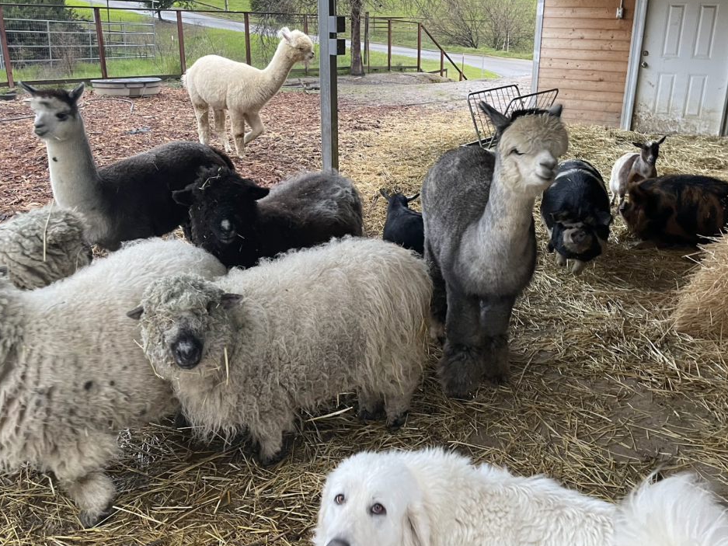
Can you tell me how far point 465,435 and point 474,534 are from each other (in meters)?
1.39

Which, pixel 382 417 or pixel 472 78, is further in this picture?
pixel 472 78

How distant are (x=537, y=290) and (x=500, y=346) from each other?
1.67 meters

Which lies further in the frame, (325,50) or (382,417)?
(325,50)

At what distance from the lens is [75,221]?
3676 mm

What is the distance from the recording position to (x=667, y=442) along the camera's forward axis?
3302 mm

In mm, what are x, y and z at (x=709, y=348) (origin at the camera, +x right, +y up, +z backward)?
(2601, -566, -4219)

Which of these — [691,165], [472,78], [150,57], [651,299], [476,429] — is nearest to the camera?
[476,429]

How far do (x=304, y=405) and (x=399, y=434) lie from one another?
609 millimetres

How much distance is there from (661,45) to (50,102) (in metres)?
11.2

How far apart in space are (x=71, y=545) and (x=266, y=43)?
6.87 m

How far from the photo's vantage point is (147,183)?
182 inches

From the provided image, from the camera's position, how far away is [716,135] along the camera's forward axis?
35.8 ft

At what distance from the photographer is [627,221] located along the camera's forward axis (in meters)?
6.25

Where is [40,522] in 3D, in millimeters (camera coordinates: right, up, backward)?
(-1544, -1191, -2835)

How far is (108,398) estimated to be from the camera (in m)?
2.84

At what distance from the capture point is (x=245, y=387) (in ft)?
9.76

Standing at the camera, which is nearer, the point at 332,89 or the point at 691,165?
the point at 332,89

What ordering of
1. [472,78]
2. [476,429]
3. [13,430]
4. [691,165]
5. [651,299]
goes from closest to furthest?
1. [13,430]
2. [476,429]
3. [651,299]
4. [691,165]
5. [472,78]

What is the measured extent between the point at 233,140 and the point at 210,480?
5758 millimetres

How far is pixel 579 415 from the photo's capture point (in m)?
3.54

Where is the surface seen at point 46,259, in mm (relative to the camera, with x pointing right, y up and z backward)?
(-1924, 83, -3538)

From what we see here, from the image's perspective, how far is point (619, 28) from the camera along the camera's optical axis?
36.7ft
